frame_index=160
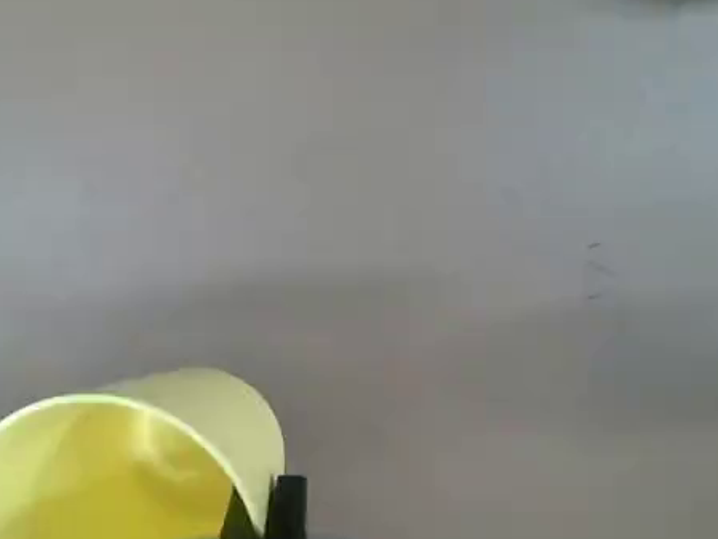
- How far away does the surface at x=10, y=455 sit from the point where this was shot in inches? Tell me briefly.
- The surface at x=10, y=455 is at a depth of 6.0 in.
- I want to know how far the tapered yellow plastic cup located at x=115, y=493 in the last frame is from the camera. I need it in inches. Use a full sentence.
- The camera sees the tapered yellow plastic cup located at x=115, y=493 in the last frame at a depth of 7.6 in.
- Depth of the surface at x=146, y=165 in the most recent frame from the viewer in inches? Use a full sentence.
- In camera coordinates, the surface at x=146, y=165 in the most recent frame has a depth of 15.4 in.
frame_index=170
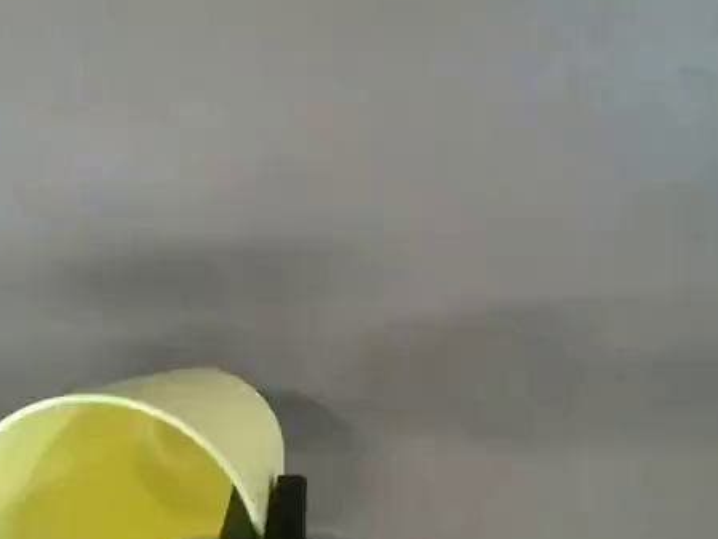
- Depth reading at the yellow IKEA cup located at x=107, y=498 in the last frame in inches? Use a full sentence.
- The distance from the camera to the yellow IKEA cup located at x=107, y=498 in the last frame is 7.5 in.
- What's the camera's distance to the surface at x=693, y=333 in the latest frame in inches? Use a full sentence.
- The range from the camera to the surface at x=693, y=333 in the latest frame is 11.9 in.
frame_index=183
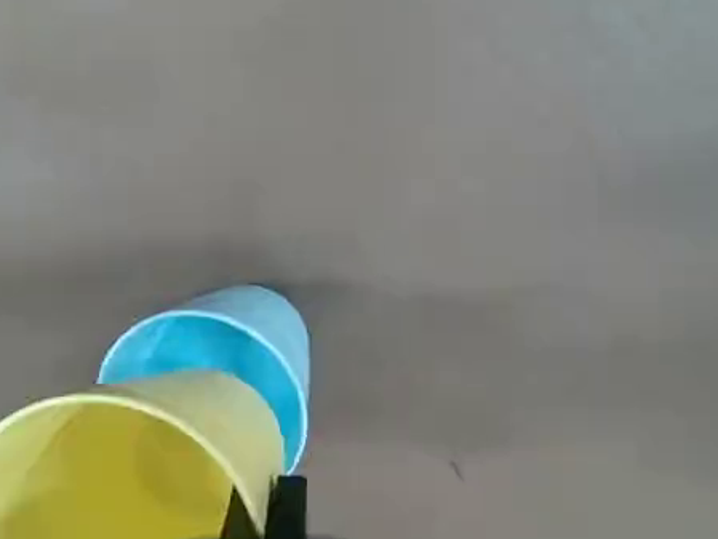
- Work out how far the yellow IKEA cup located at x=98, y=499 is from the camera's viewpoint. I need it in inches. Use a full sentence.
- Looking through the camera, the yellow IKEA cup located at x=98, y=499 is about 7.3 in away.
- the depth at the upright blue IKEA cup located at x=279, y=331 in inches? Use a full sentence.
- The picture puts the upright blue IKEA cup located at x=279, y=331 at a depth of 9.5 in.
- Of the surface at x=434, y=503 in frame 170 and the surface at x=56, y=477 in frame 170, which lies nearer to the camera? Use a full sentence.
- Of the surface at x=434, y=503 in frame 170 and the surface at x=56, y=477 in frame 170, the shallower in depth is the surface at x=56, y=477 in frame 170.
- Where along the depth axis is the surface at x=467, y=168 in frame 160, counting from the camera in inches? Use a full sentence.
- The surface at x=467, y=168 in frame 160 sits 14.2 in from the camera.
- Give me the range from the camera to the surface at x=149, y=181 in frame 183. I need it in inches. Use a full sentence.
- The surface at x=149, y=181 in frame 183 lies at roughly 11.2 in from the camera.
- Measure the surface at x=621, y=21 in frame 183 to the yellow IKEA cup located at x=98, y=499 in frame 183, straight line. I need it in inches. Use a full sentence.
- The direct distance between the surface at x=621, y=21 in frame 183 and the yellow IKEA cup located at x=98, y=499 in frame 183 works out to 10.5 in.
